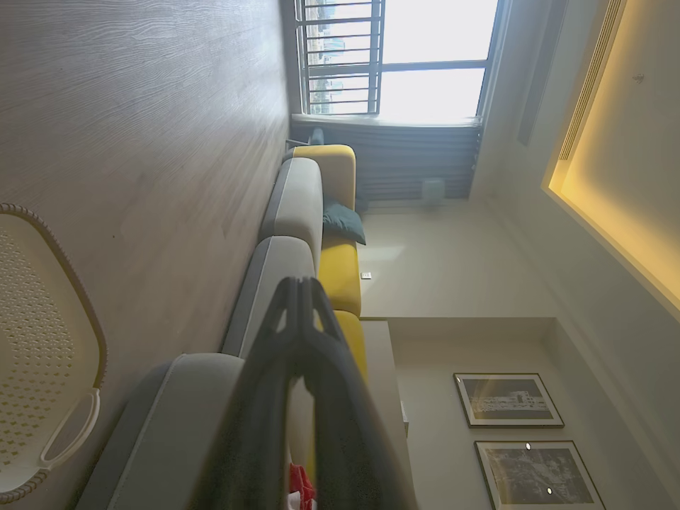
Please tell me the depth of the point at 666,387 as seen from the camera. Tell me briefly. 2.05 m from the camera.
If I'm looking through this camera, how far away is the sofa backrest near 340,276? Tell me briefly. It's about 2.48 m away.
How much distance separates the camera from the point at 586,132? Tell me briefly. That's 3.17 m.
